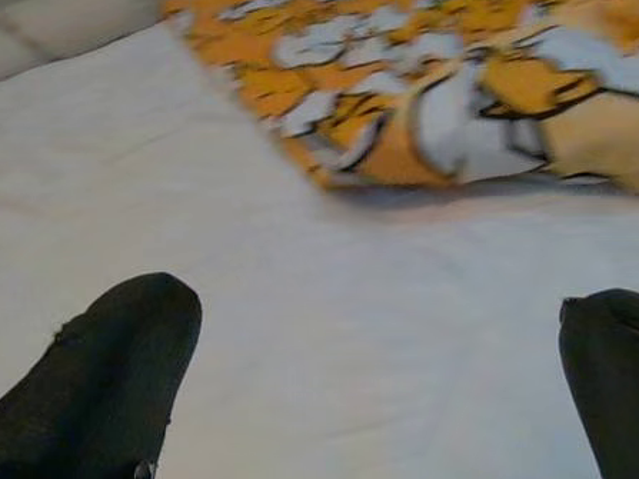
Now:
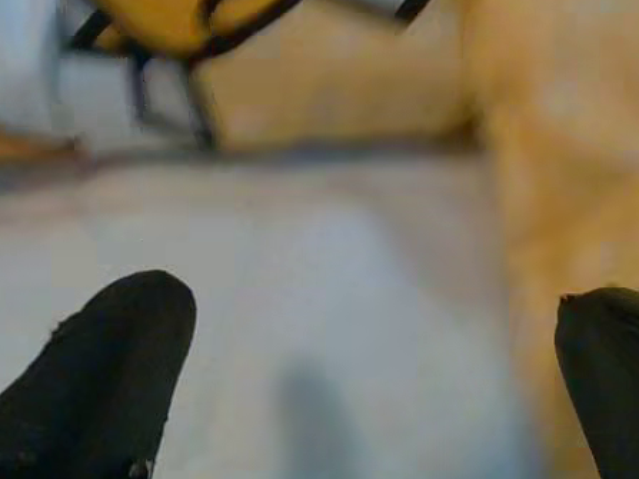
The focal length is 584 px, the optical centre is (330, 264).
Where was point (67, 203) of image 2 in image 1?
[445, 199]
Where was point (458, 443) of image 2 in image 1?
out of view
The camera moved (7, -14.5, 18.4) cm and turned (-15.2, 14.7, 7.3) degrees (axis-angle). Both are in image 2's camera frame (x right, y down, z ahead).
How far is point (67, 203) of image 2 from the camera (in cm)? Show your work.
Same point in image 1: (445, 199)
Lens distortion: small
With the camera's turn undone = (445, 199) rotated by (15.2, -14.7, -7.3) degrees = (276, 30)
Disparity in x = 276 - 67 = 209 px
Pixels from centre = 276 - 330 = -54 px
Depth = (focal length · move right - pixels from centre · move ahead) / disparity = (584 · 7 - (-54) · 18.4) / 209 = (4088 - (-993.6)) / 209 = 5081.6 / 209 = 24.3 cm
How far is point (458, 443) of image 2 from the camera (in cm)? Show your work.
Same point in image 1: out of view, so can't triangulate
Depth ≈ 16.5 cm
